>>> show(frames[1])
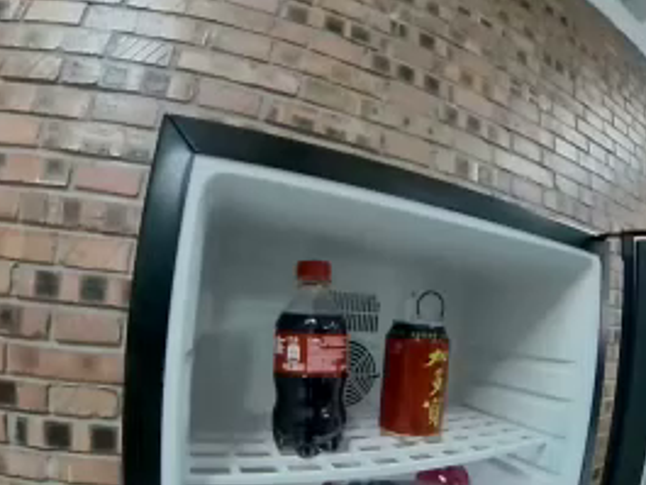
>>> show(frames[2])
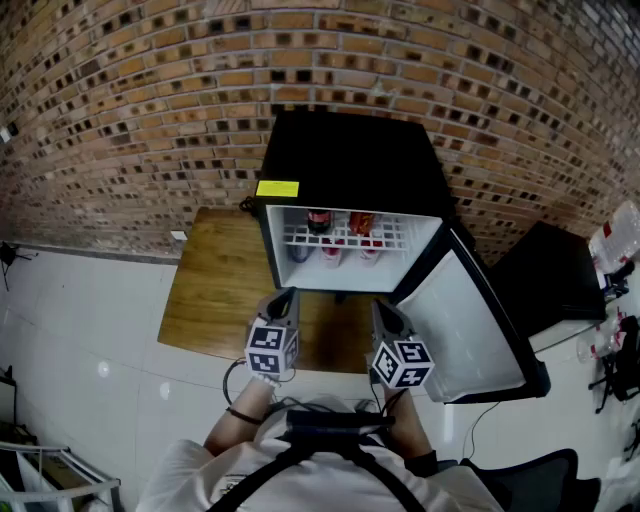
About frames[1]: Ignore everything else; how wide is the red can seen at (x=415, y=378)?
2.5 inches
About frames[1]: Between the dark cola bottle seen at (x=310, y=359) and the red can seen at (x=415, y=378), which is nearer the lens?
the dark cola bottle
